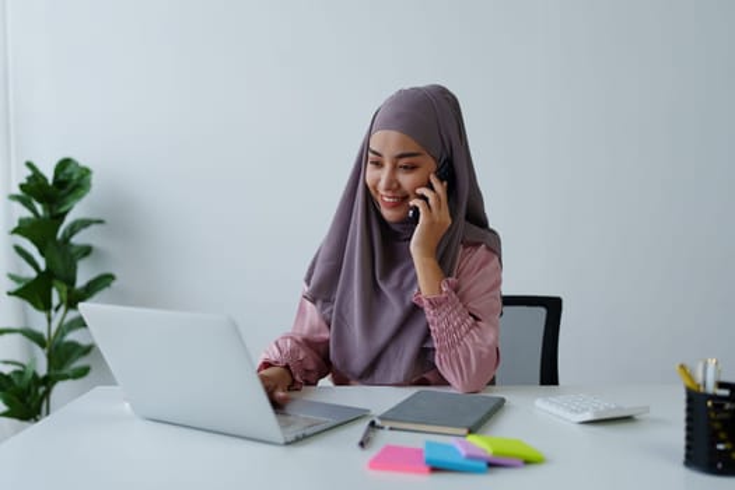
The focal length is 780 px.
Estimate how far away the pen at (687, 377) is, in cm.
103.5
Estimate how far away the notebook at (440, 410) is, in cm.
125.1
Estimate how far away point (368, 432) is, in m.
1.15
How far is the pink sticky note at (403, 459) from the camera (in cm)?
102.7
